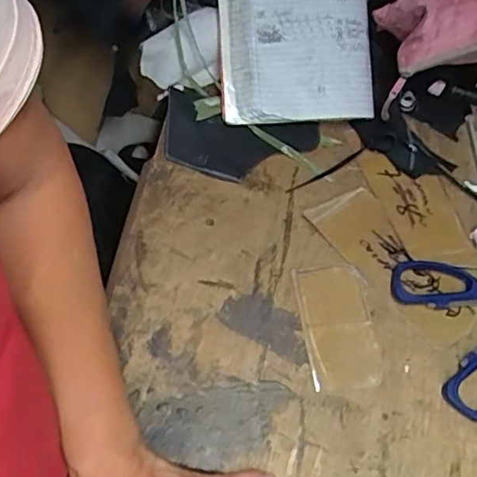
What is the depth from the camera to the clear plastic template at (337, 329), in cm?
46.2
